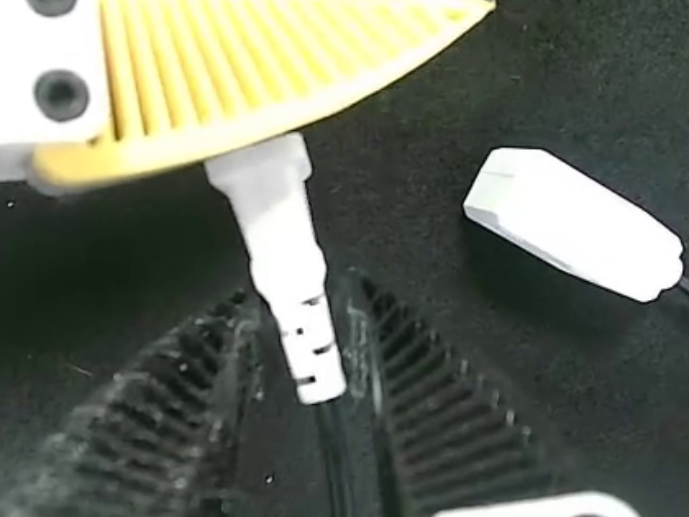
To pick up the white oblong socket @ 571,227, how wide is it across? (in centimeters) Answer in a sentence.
The real-world width of the white oblong socket @ 571,227 is close to 2.2 centimeters.
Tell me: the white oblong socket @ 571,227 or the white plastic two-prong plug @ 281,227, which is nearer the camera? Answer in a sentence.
From the camera's viewpoint, the closer of the white oblong socket @ 571,227 and the white plastic two-prong plug @ 281,227 is the white plastic two-prong plug.
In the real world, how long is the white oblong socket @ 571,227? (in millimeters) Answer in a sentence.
From one end to the other, the white oblong socket @ 571,227 is roughly 54 millimeters.
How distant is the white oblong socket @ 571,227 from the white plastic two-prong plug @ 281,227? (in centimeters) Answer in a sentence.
The white plastic two-prong plug @ 281,227 and the white oblong socket @ 571,227 sit about 8.9 centimeters from each other.
